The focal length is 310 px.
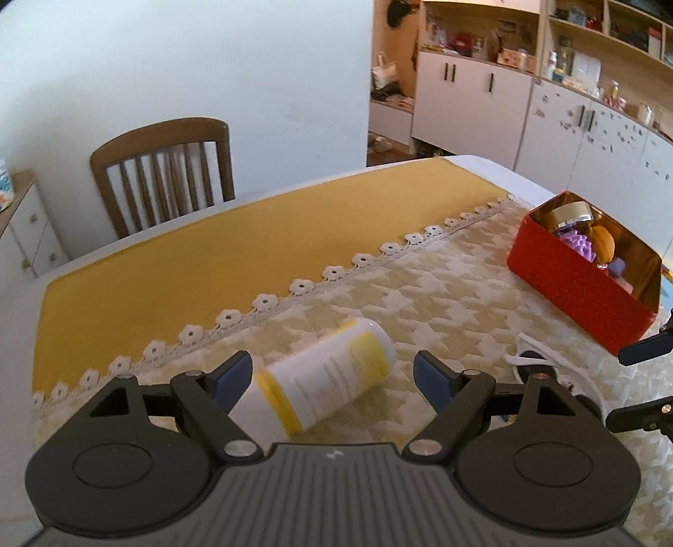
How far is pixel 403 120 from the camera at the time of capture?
250.9 cm

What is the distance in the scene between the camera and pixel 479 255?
1.069ft

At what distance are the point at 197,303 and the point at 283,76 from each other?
38.71 inches

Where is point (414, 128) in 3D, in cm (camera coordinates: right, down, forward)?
(70.3, -132.1, 243.6)

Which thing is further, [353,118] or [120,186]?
[353,118]

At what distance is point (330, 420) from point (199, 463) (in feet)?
0.500

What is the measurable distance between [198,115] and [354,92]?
631 millimetres

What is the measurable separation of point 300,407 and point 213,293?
0.156 metres

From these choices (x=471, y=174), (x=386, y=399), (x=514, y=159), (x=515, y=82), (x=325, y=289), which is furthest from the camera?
(x=514, y=159)

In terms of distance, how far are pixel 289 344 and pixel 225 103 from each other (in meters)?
0.946

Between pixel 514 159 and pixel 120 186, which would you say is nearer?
pixel 120 186

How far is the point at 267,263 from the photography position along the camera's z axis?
30.6cm

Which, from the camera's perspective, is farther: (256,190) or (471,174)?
(256,190)

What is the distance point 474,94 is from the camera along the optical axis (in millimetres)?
1806

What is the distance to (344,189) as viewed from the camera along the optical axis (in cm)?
42.4

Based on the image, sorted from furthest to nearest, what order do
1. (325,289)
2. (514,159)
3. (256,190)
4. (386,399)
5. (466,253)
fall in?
(514,159) → (256,190) → (466,253) → (325,289) → (386,399)

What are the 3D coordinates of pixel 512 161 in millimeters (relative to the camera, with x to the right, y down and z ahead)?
(1249, -830, 1818)

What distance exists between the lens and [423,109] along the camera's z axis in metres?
2.246

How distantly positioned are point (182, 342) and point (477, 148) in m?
2.392

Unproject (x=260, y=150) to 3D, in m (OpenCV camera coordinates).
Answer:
(-0.260, -0.473, 1.051)

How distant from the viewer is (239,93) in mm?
872

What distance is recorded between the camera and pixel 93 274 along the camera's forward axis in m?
0.289

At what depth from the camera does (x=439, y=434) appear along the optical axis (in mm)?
63
